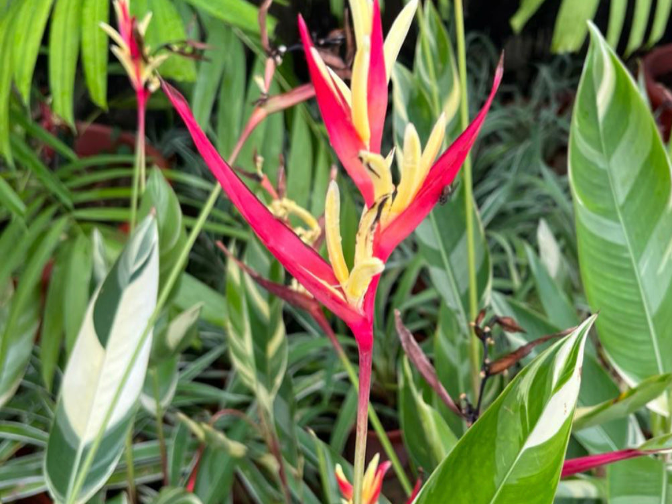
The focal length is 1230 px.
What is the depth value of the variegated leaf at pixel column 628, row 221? Approx. 61.2 centimeters
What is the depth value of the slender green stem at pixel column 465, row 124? Approx. 63.7 centimeters
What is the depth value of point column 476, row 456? Approx. 44.3 centimeters
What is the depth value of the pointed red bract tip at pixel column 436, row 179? Approx. 39.7 centimeters
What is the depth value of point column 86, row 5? Approx. 75.4 centimeters
